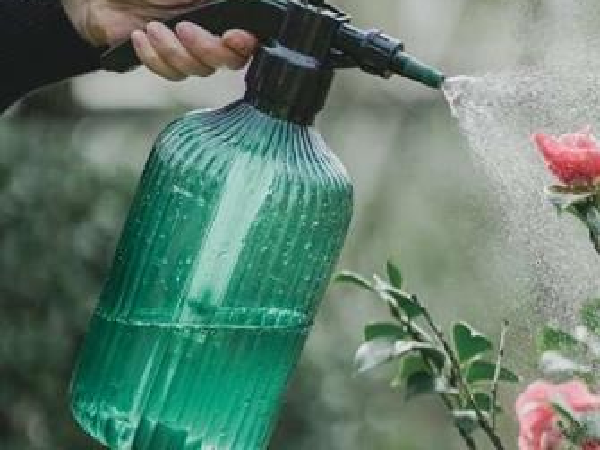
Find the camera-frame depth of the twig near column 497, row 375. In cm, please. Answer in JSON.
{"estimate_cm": 161}

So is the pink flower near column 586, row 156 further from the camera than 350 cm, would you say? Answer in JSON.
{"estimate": false}

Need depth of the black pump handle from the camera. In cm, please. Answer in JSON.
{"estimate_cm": 162}

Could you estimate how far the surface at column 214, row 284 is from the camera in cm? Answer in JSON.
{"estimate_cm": 157}

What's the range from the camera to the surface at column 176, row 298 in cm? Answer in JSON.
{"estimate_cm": 157}

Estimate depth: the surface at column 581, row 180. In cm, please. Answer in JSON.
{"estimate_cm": 157}

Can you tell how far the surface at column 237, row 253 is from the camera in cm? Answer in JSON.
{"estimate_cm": 158}

